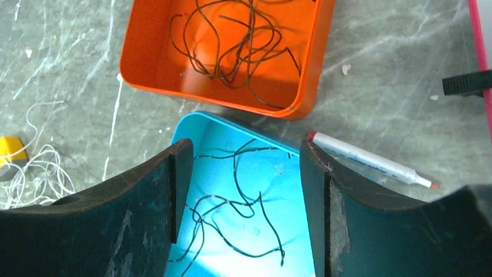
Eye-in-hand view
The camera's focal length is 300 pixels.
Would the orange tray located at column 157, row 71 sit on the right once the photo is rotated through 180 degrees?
Yes.
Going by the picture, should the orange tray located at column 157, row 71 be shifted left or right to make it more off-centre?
Left.
